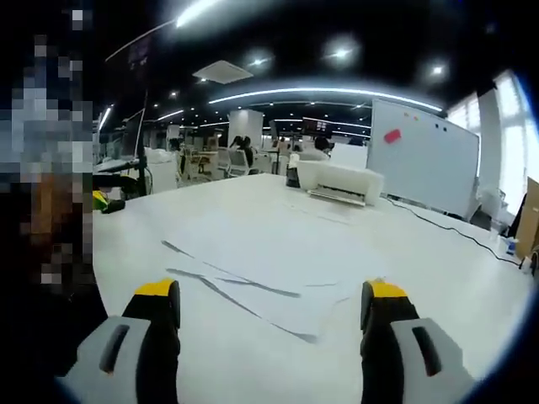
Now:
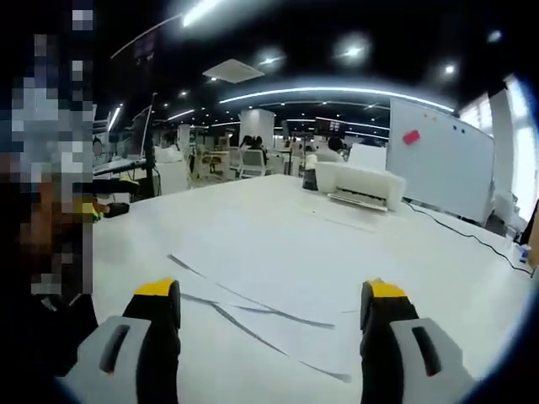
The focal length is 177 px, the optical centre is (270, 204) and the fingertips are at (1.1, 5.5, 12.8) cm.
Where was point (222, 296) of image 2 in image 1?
[209, 272]
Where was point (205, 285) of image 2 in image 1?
[193, 263]
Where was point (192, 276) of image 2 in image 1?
[183, 257]
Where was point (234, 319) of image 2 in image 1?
[219, 289]
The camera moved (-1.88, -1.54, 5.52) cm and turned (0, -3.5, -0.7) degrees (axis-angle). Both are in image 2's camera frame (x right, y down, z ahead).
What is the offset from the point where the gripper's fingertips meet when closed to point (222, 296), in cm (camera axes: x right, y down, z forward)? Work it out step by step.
Match in image 1: (209, 272)
Lens distortion: too large to triangulate
Depth ≈ 20.9 cm
Right of the camera ≈ -6.4 cm
Down from the camera ≈ 12.4 cm
Offset = (right, down, depth) − fingertips = (-6.4, 12.4, 20.9) − (1.1, 5.5, 12.8) = (-7.5, 6.9, 8.1) cm
If I closed now, would that point be between the fingertips? no
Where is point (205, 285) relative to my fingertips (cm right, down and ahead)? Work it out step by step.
Match in image 1: (193, 263)
Lens distortion: too large to triangulate
Depth ≈ 22.4 cm
Right of the camera ≈ -9.4 cm
Down from the camera ≈ 11.7 cm
Offset = (right, down, depth) − fingertips = (-9.4, 11.7, 22.4) − (1.1, 5.5, 12.8) = (-10.5, 6.2, 9.6) cm
If I closed now, would that point be between the fingertips? no
